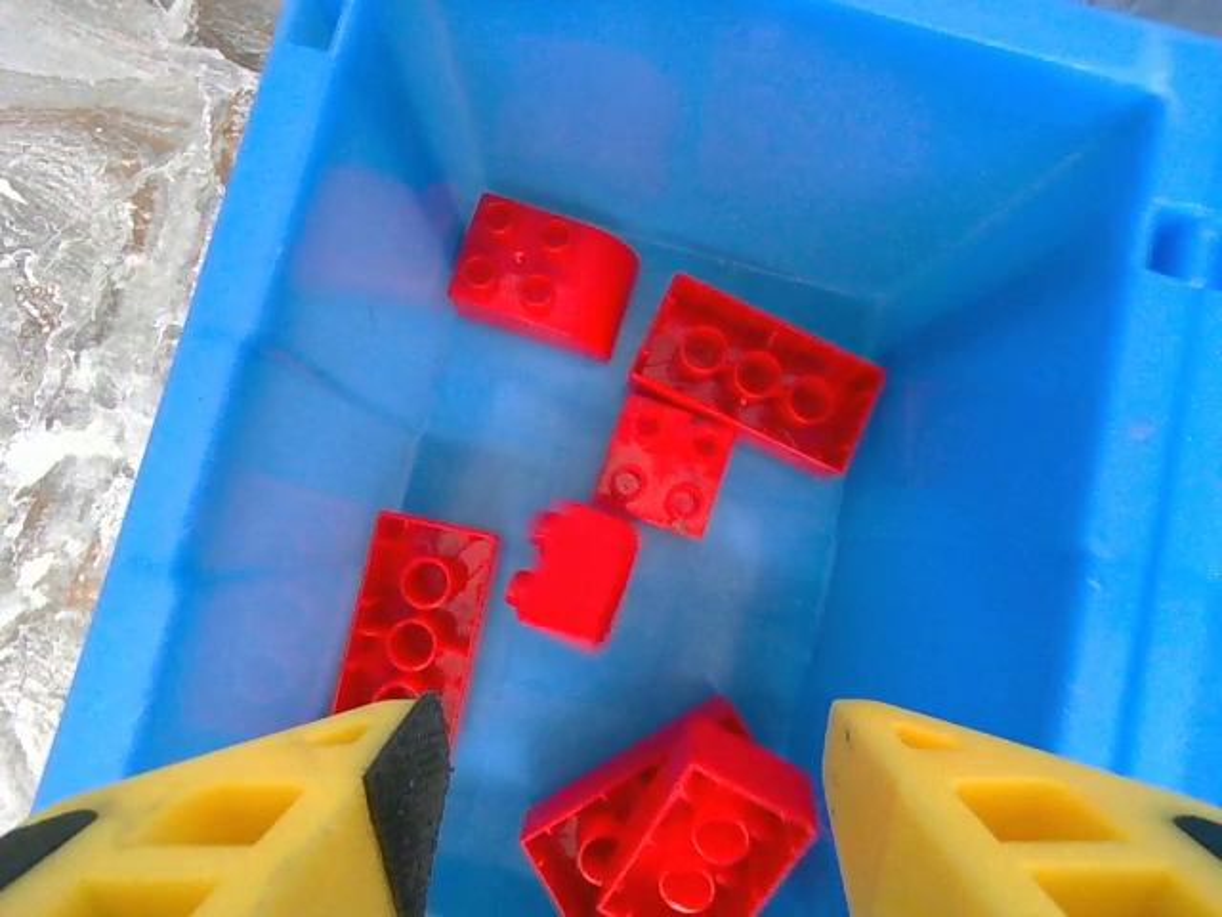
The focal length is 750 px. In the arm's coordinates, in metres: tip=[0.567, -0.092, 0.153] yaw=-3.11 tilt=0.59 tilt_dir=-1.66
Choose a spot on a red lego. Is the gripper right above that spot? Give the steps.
Red lego: pixel (541, 276)
Spot straight below the gripper: (595, 642)
Offset right in the picture ≈ -0.016 m
Offset up in the picture ≈ 0.100 m
Picture right, in the arm's axes = (cos(yaw), sin(yaw)) = (cos(-3.11), sin(-3.11)) = (-1.000, -0.032)
Picture up, in the arm's axes = (-sin(yaw), cos(yaw)) = (0.032, -1.000)
Move = offset right · picture right + offset up · picture up = -0.016 · (-1.000, -0.032) + 0.100 · (0.032, -1.000) = (0.019, -0.099) m
Goal = tip + move = (0.567, -0.092) + (0.019, -0.099) = (0.586, -0.191) m
Length of the move = √(0.019² + (-0.099)²) = 0.101 m
Lined up (within 0.02 m)? 0.101 ≥ 0.02, so no
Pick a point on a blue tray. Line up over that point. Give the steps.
Blue tray: pixel (965, 190)
Spot straight below the gripper: (595, 642)
Offset right in the picture ≈ 0.076 m
Offset up in the picture ≈ 0.102 m
Picture right, in the arm's axes = (cos(yaw), sin(yaw)) = (cos(-3.11), sin(-3.11)) = (-1.000, -0.032)
Picture up, in the arm's axes = (-sin(yaw), cos(yaw)) = (0.032, -1.000)
Move = offset right · picture right + offset up · picture up = 0.076 · (-1.000, -0.032) + 0.102 · (0.032, -1.000) = (-0.073, -0.104) m
Goal = tip + move = (0.567, -0.092) + (-0.073, -0.104) = (0.494, -0.196) m
Length of the move = √((-0.073)² + (-0.104)²) = 0.127 m
Lined up before the move (within 0.02 m)? 0.127 ≥ 0.02, so no
